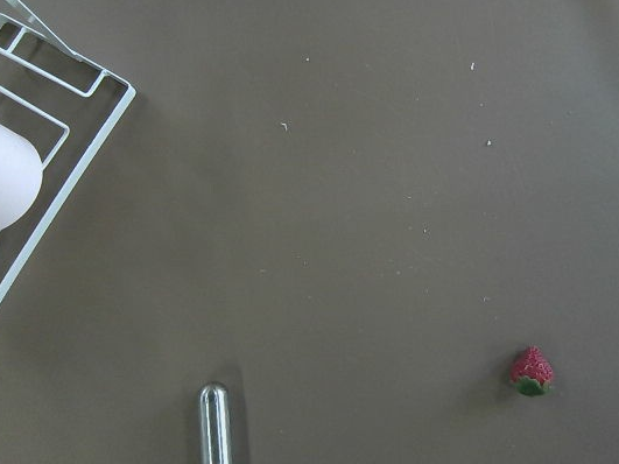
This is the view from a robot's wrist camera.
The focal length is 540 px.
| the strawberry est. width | 3.2 centimetres |
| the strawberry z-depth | 41.8 centimetres |
